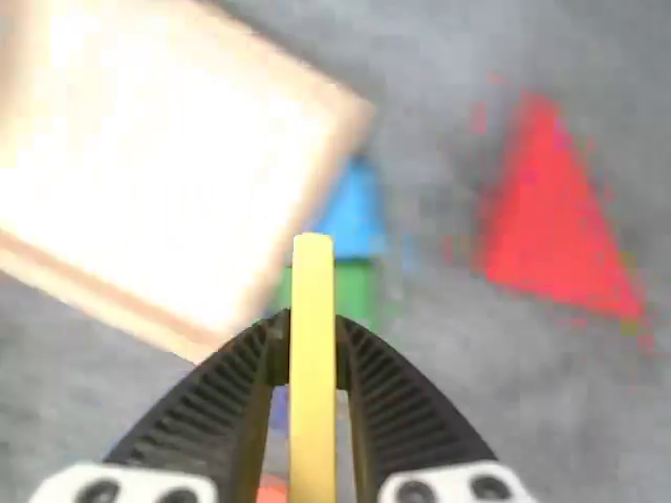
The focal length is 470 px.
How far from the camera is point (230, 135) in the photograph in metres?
0.166

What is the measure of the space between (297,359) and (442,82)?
0.111m

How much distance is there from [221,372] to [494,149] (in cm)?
12.6

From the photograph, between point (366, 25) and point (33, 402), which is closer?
point (366, 25)

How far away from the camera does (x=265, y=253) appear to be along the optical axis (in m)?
0.178

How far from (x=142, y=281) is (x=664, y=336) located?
211 mm

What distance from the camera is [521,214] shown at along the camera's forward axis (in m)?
0.179

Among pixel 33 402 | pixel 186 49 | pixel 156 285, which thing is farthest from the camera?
pixel 33 402

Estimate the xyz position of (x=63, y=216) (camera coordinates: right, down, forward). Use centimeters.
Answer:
(-10.0, -1.1, 17.9)

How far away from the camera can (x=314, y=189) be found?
0.170 m

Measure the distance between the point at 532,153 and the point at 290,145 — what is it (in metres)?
0.087

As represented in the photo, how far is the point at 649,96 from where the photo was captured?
166 millimetres

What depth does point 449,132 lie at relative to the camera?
170 millimetres

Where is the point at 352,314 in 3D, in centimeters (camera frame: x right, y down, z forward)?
(0.9, 2.7, 18.4)

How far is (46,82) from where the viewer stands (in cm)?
16.6

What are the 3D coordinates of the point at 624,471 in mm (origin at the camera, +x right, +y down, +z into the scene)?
(134, 103, 216)

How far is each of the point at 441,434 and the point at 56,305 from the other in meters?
0.169

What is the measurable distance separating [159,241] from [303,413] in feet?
0.345

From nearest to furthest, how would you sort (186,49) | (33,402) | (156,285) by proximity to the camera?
1. (186,49)
2. (156,285)
3. (33,402)

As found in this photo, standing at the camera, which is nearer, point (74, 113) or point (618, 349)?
point (74, 113)

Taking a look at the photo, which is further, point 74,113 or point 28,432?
point 28,432

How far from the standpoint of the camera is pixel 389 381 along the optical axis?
0.329 ft

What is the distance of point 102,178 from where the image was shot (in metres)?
0.175
